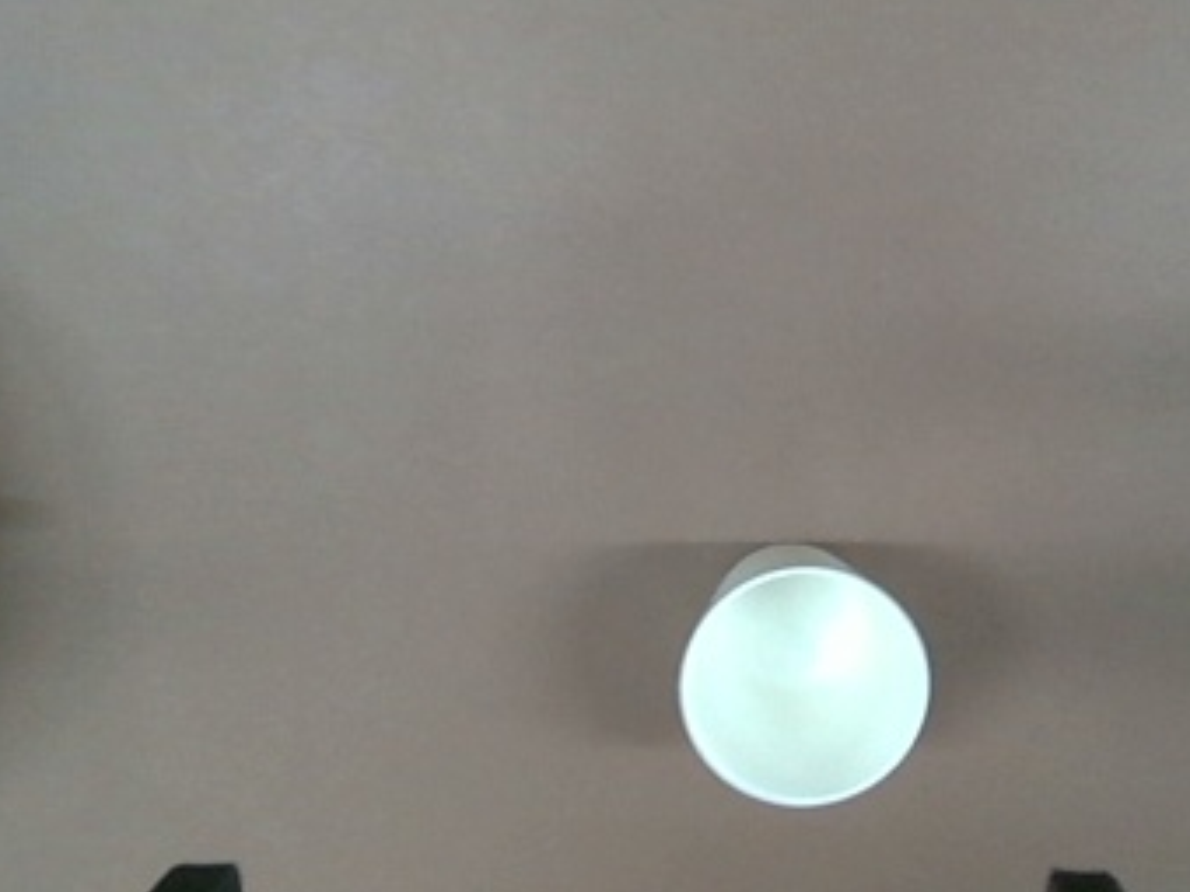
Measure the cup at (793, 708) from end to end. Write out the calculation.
True size ≈ 7.6 cm
Edge pixels: (750, 795), (859, 576)
Apparent size = √((859 - 750)² + (795 - 576)²) = 245 px
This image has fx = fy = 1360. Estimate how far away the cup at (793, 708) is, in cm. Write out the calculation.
Distance from the camera = focal length · true size / apparent size = 1360 · 7.6 / 245 = 42.2 cm
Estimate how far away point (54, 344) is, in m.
0.489
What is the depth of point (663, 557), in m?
0.503
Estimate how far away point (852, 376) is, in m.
0.494
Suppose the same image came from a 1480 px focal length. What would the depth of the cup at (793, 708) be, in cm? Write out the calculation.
Distance from the camera = focal length · true size / apparent size = 1480 · 7.6 / 245 = 45.9 cm
